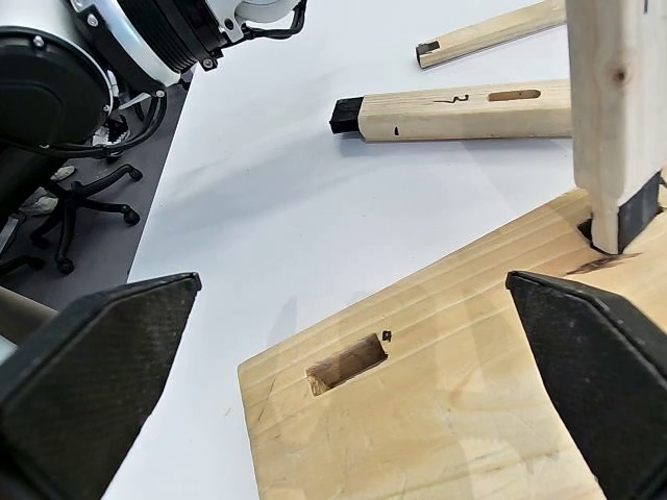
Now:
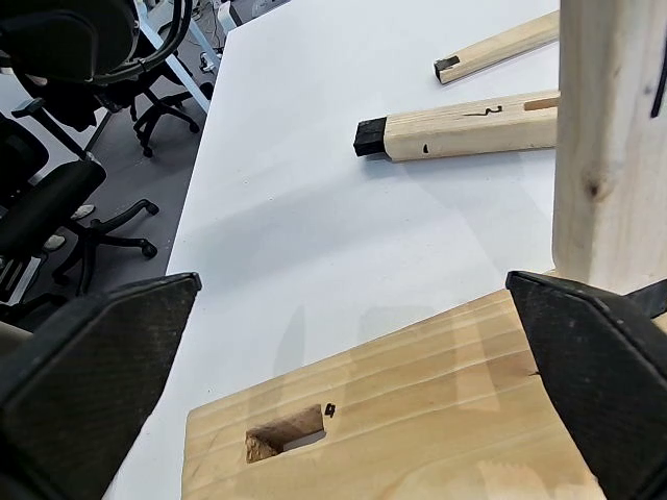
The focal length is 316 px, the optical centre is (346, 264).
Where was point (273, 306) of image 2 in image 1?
[244, 271]
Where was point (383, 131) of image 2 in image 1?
[358, 111]
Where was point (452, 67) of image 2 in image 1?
[432, 52]
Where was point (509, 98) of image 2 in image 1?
[477, 87]
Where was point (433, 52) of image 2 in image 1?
[417, 35]
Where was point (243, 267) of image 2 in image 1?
[218, 233]
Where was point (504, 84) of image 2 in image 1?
[478, 74]
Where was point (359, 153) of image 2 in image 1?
[334, 130]
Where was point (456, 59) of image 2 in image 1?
[437, 45]
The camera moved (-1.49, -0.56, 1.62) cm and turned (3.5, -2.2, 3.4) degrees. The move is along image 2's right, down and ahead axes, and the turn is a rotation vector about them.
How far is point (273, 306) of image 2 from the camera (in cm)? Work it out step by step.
Match in image 1: (244, 271)
Lens distortion: small
Corrected for the turn = (244, 271) rotated by (-3.5, 2.2, -3.4) degrees = (258, 296)
Disparity in x = 258 − 273 = -15 px
Pixels from centre = 258 − 346 = -88 px
Depth = (focal length × move right − pixels from centre × move ahead) ÷ disparity = (316 × (-1.49) − (-88) × 1.62) ÷ (-15) = (-470.84 − (-142.56)) ÷ (-15) = -328.28 ÷ (-15) = 21.9 cm
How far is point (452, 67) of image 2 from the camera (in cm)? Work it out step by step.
Match in image 1: (432, 52)
Lens distortion: small
Corrected for the turn = (432, 52) rotated by (-3.5, 2.2, -3.4) degrees = (430, 72)
Disparity in x = 430 − 452 = -22 px
Pixels from centre = 430 − 346 = 84 px
Depth = (focal length × move right − pixels from centre × move ahead) ÷ disparity = (316 × (-1.49) − 84 × 1.62) ÷ (-22) = (-470.84 − 136.08) ÷ (-22) = -606.92 ÷ (-22) = 27.6 cm
